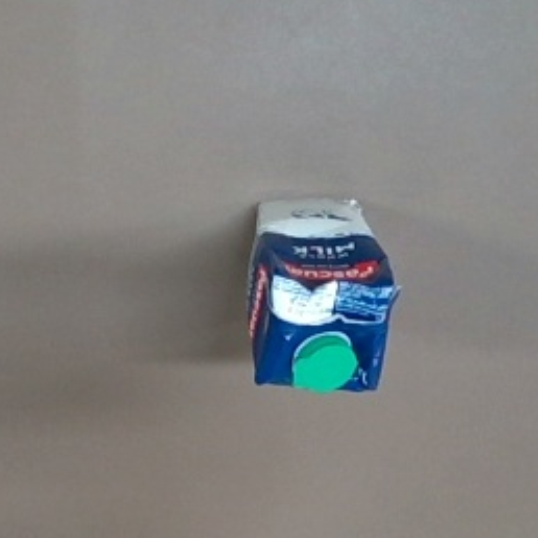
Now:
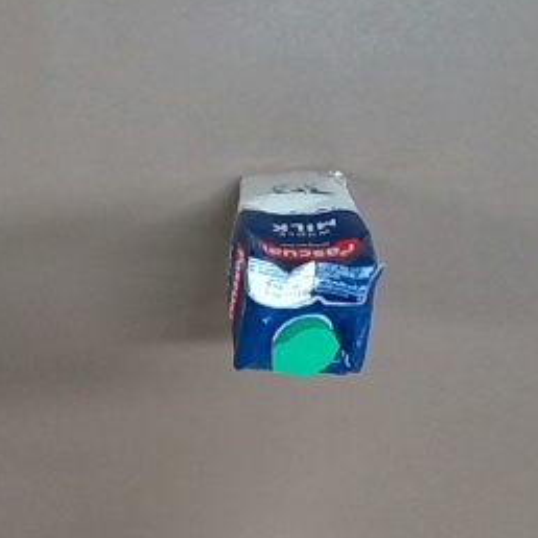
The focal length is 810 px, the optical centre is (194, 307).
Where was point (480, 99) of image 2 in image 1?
[491, 133]
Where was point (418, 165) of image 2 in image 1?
[429, 196]
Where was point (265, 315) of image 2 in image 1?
[288, 332]
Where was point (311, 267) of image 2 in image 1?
[333, 286]
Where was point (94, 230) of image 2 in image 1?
[115, 250]
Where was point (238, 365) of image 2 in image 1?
[259, 381]
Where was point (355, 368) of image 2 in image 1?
[371, 385]
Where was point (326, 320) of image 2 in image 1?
[345, 337]
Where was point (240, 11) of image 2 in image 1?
[263, 44]
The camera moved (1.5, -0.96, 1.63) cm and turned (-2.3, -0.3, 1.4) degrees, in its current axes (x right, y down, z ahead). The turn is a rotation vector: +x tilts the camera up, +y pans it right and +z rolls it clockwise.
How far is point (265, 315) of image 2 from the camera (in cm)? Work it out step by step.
Same point in image 1: (288, 332)
Lens distortion: small
Corrected for the turn = (288, 332) rotated by (2.3, 0.3, -1.4) degrees = (292, 297)
Disparity in x = 292 - 265 = 27 px
Pixels from centre = 292 - 194 = 98 px
Depth = (focal length · move right - pixels from centre · move ahead) / disparity = (810 · 1.5 - 98 · 1.63) / 27 = (1215 - 159.74) / 27 = 1055.26 / 27 = 39.1 cm
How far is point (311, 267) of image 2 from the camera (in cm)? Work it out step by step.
Same point in image 1: (333, 286)
Lens distortion: small
Corrected for the turn = (333, 286) rotated by (2.3, 0.3, -1.4) degrees = (337, 250)
Disparity in x = 337 - 311 = 26 px
Pixels from centre = 337 - 194 = 143 px
Depth = (focal length · move right - pixels from centre · move ahead) / disparity = (810 · 1.5 - 143 · 1.63) / 26 = (1215 - 233.09) / 26 = 981.91 / 26 = 37.8 cm
